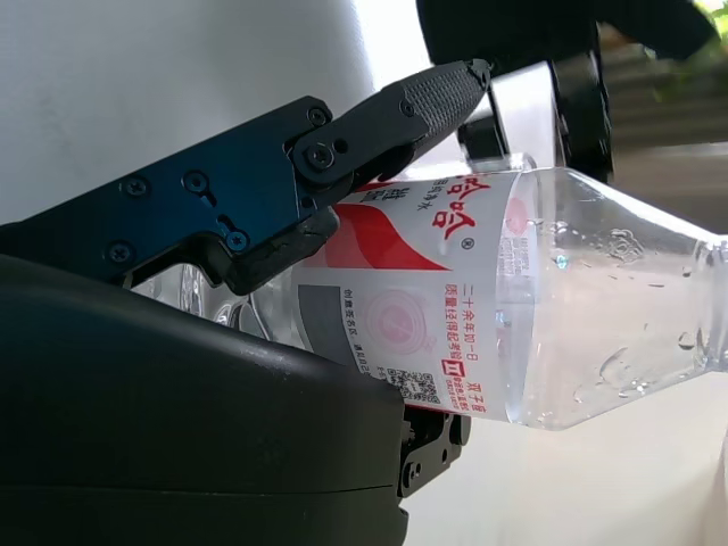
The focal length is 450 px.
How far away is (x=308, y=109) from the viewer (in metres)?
0.085

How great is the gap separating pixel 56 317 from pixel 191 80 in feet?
0.421

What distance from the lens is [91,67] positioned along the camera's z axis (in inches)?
4.93

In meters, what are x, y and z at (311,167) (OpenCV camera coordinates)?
(-0.011, -0.019, 0.081)

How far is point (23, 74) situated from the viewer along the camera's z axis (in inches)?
4.42

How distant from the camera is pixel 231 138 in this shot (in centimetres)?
7.8

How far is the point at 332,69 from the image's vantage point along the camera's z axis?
0.712 feet

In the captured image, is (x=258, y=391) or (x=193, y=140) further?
(x=193, y=140)

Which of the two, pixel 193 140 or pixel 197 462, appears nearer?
pixel 197 462

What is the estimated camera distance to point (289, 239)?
0.083 meters

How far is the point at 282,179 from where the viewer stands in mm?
80

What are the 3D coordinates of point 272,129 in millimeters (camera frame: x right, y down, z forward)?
(-18, -26, 81)

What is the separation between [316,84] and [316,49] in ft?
0.053

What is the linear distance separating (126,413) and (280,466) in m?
0.024

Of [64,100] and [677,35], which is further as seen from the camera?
[677,35]

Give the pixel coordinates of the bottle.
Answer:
(501,317)

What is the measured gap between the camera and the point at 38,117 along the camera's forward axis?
115 millimetres

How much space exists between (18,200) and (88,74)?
40 mm
